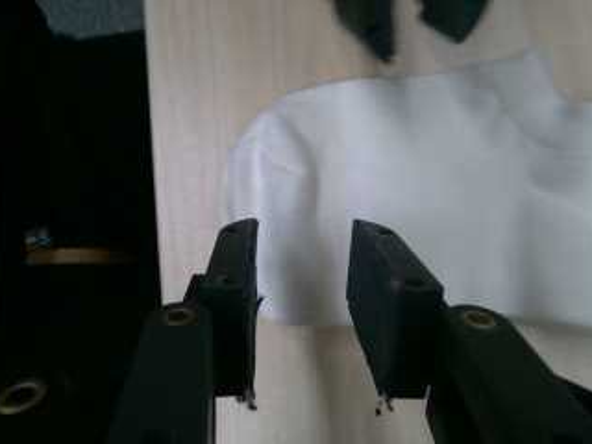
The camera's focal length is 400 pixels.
Question: Judge whether point (383, 52) lies more than 5 cm away from the camera. Yes or no?
Answer: yes

Question: Judge whether point (385, 246) lies more than 5.9 cm away from the camera. Yes or no?
Answer: yes

Question: Judge whether point (494, 291) lies more than 30 cm away from the camera. Yes or no?
Answer: no

Question: Judge whether point (420, 411) lies more than 20 cm away from the camera. Yes or no?
Answer: no

Question: Judge whether point (172, 178) lies more than 8 cm away from the camera. Yes or no?
Answer: yes

Question: Judge whether point (265, 339) lies more than 7 cm away from the camera. Yes or no?
Answer: yes

Question: Can you estimate how far point (265, 339) is from point (420, 411)?
Answer: 5.5 cm

